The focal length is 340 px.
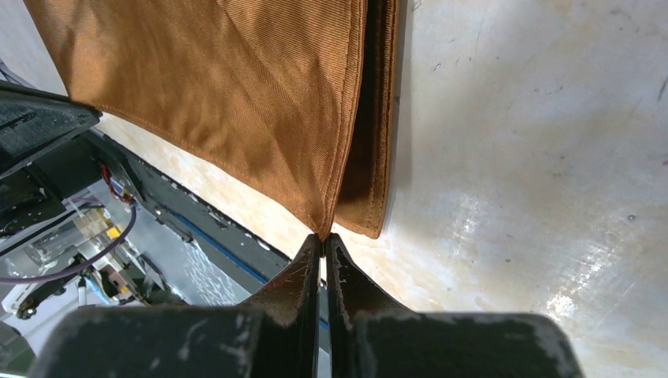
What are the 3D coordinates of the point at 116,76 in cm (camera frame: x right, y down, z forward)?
(-14.5, -7.6, 22.4)

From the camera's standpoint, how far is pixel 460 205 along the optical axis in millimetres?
123

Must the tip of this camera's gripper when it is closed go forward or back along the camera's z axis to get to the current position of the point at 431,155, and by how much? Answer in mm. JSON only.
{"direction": "back", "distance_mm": 31}

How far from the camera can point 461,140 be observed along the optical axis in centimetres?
10.7

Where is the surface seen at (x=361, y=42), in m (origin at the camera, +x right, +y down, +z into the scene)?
(0.008, -0.045, 0.102)

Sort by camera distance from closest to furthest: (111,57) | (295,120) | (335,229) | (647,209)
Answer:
(647,209) < (295,120) < (335,229) < (111,57)

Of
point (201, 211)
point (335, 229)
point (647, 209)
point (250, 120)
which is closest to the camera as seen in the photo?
point (647, 209)

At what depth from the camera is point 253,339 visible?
3.1cm

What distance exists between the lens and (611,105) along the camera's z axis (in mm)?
77

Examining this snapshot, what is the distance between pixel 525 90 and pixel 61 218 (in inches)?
35.48

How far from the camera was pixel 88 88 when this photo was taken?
0.780 feet

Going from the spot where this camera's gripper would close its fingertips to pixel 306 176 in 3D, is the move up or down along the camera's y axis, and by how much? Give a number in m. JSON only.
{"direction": "up", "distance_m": 0.028}

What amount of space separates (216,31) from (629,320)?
0.612ft

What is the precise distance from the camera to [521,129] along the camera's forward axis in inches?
3.67

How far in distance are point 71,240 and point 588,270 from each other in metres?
0.967

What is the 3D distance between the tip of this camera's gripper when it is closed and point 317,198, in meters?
0.018

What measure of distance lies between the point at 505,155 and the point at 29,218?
0.492 meters

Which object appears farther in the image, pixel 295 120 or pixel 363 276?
pixel 295 120

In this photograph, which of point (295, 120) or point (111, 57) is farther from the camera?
point (111, 57)

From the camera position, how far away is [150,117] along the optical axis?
228 millimetres

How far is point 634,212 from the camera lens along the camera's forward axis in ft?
0.287

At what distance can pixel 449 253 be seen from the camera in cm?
14.2

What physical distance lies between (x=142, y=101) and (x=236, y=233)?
0.128 metres

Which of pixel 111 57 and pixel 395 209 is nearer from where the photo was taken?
pixel 395 209

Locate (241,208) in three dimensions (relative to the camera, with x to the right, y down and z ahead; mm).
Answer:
(-71, 13, 260)

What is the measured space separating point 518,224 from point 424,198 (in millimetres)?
34

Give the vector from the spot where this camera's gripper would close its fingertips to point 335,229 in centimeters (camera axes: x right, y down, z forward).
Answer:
(0.5, 0.1, 3.9)
